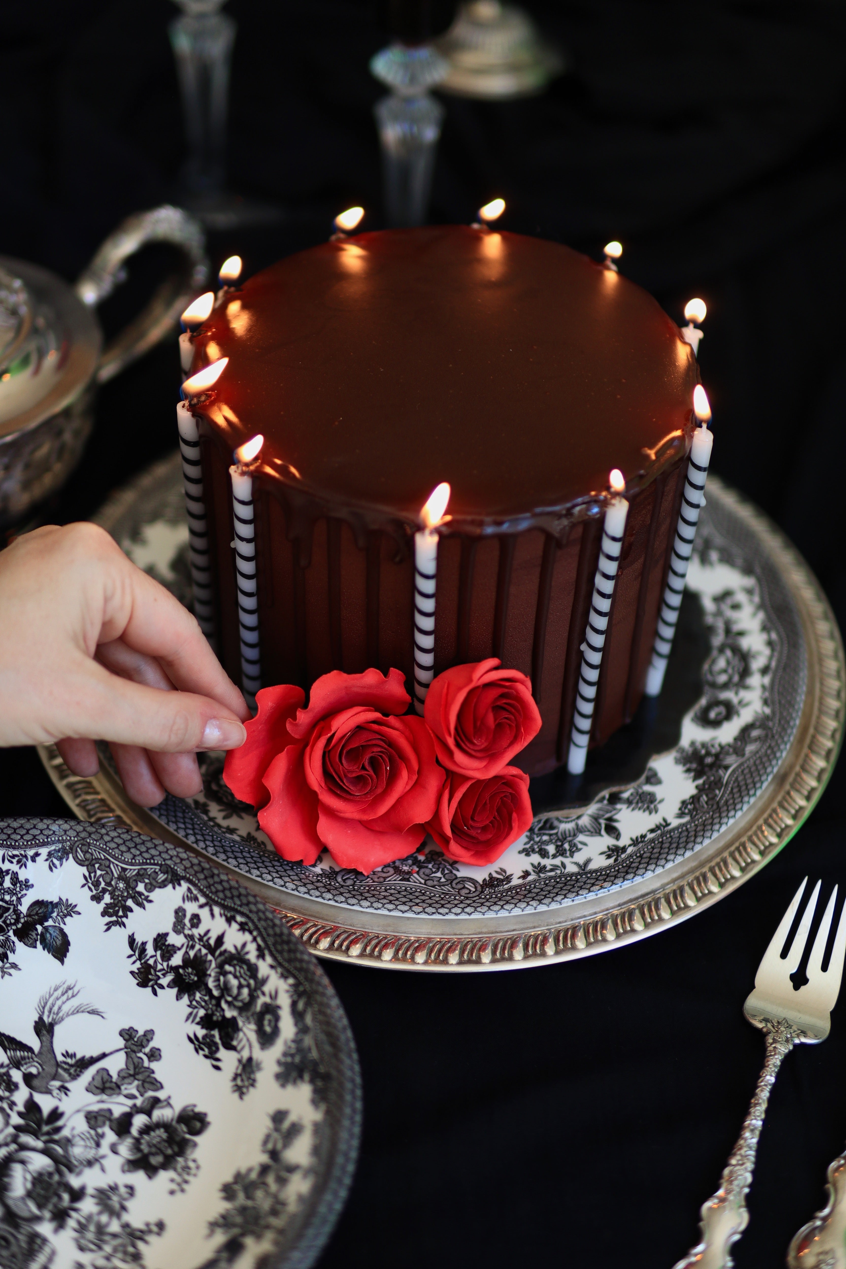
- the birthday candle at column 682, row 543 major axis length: 10.4 cm
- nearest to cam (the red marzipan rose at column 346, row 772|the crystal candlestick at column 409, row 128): the red marzipan rose
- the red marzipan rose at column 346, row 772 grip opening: 6.4 cm
